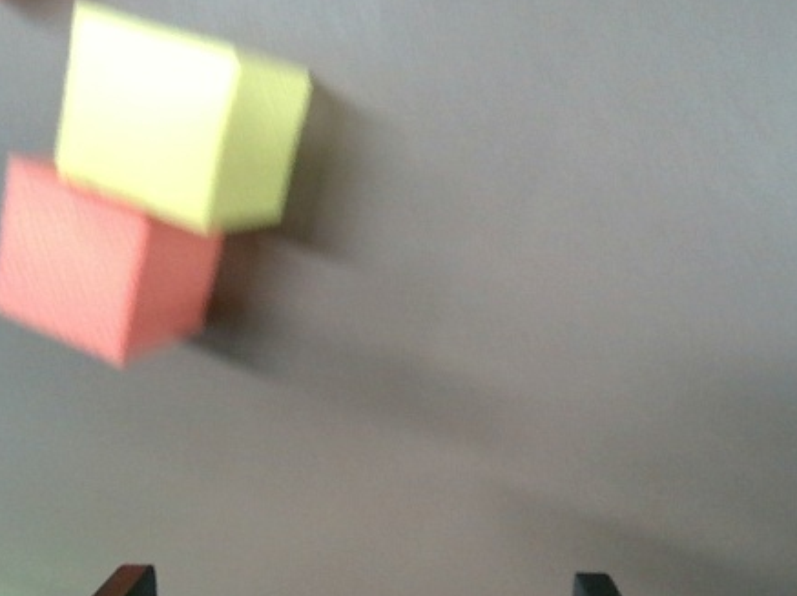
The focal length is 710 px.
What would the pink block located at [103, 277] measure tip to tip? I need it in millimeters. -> 85 mm
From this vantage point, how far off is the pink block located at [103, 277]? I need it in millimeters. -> 257 mm
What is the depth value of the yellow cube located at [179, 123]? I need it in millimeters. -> 235 mm
